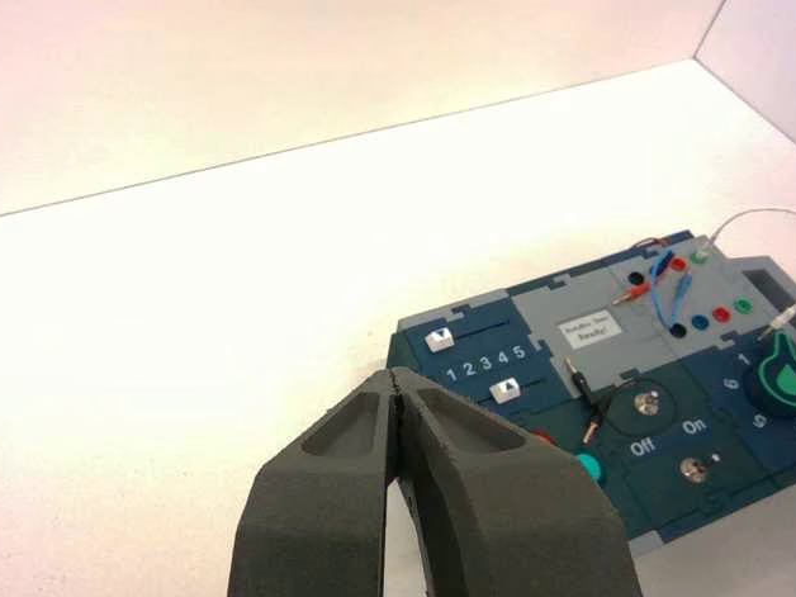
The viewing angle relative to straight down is 34°.
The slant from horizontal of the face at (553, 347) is 2°.
